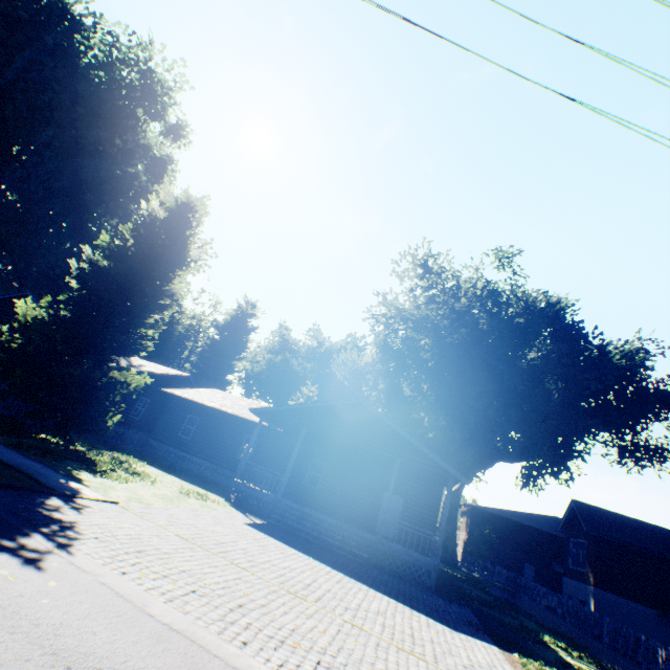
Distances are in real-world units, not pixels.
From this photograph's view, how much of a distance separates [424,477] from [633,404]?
23906 millimetres

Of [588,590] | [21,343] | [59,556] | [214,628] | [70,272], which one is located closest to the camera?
[214,628]

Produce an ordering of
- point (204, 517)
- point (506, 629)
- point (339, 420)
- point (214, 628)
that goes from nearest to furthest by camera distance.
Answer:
1. point (214, 628)
2. point (204, 517)
3. point (506, 629)
4. point (339, 420)

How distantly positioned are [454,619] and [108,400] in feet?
48.3

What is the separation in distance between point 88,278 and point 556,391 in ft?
125

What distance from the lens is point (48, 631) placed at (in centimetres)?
324

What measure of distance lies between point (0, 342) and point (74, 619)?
14301mm

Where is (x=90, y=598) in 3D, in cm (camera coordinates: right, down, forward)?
(-294, 317, 404)

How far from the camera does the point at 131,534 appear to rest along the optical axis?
21.6 feet

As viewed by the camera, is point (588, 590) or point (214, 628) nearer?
point (214, 628)

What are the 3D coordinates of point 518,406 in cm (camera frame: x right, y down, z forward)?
(1728, 674, 3150)

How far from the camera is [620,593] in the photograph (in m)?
22.7

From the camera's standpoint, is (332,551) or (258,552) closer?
(258,552)

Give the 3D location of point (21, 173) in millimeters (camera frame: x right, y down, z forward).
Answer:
(-25036, -12915, 26750)

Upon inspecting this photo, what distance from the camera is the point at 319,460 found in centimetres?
2152

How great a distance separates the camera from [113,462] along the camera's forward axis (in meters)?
15.2

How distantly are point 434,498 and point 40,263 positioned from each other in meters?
41.8

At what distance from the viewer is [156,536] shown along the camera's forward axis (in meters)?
7.13

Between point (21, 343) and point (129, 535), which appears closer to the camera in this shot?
point (129, 535)

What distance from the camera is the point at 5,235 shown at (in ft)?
110

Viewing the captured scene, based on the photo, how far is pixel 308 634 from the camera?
5.17 meters

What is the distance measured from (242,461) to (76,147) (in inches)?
1101

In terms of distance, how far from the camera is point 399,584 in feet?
40.6
